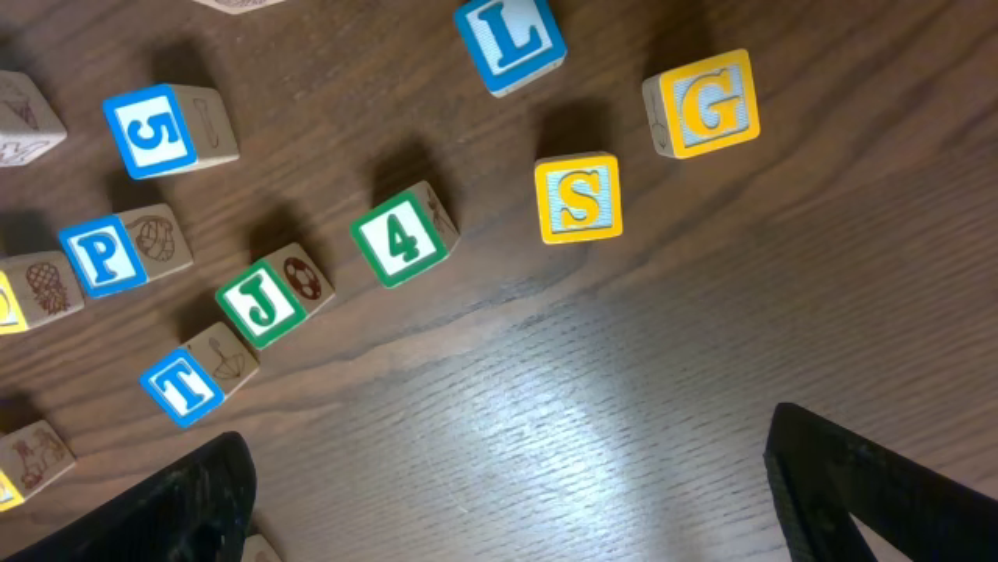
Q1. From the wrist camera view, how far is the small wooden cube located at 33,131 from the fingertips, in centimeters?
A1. roughly 24.2 centimeters

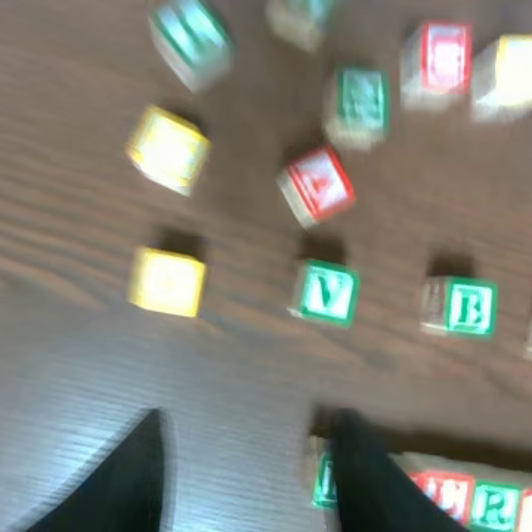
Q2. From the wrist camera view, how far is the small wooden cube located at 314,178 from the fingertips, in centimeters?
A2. roughly 19.7 centimeters

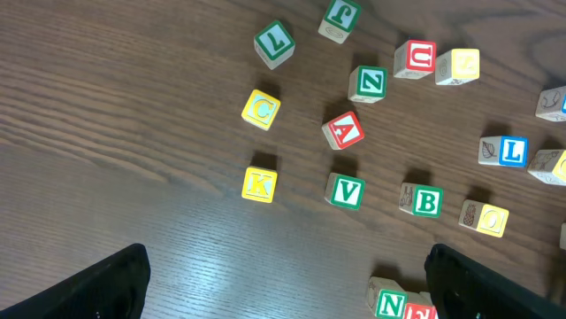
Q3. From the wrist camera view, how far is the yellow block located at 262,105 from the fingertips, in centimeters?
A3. roughly 20.1 centimeters

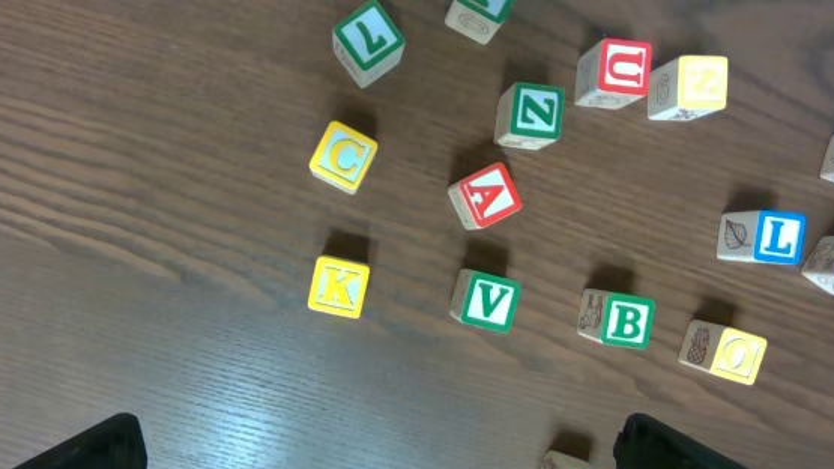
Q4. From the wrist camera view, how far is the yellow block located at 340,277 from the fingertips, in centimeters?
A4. roughly 18.2 centimeters

